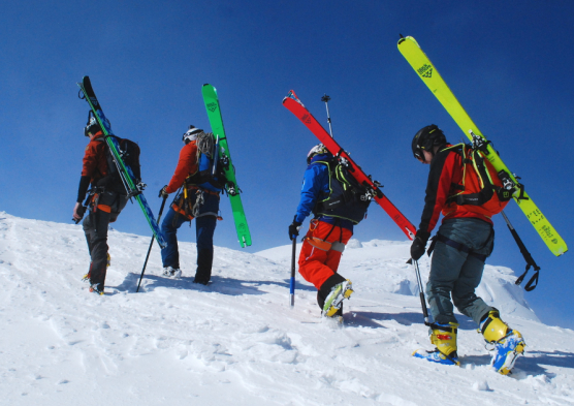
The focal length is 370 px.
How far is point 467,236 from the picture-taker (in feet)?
9.81

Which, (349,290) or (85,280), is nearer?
(349,290)

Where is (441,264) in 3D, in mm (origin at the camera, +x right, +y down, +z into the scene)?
(1269, 508, 3030)

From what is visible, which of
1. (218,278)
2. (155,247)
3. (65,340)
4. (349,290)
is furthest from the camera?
(155,247)

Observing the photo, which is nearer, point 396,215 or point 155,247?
point 396,215

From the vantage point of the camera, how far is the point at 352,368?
254cm

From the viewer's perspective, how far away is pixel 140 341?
2.75 meters

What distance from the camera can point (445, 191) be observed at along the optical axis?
3.10m

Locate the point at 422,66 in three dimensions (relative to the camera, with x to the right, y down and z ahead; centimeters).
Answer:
(190, -191, 508)

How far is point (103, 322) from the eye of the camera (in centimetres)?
313

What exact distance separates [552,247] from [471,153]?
2484 mm

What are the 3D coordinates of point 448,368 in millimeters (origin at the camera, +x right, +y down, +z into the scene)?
(1193, 1217, 2744)

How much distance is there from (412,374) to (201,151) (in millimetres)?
4090

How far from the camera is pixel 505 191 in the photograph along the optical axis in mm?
3050

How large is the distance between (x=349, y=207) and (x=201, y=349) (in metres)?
2.28

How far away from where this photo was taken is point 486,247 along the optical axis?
310cm

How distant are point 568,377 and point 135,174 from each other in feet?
17.4

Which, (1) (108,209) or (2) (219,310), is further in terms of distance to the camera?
(1) (108,209)

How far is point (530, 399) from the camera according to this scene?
88.2 inches

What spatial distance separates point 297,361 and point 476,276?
1690mm

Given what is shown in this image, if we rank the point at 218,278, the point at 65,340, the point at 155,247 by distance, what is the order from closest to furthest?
the point at 65,340, the point at 218,278, the point at 155,247

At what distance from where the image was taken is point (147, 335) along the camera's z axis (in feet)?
9.52

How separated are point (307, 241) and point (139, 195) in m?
2.82
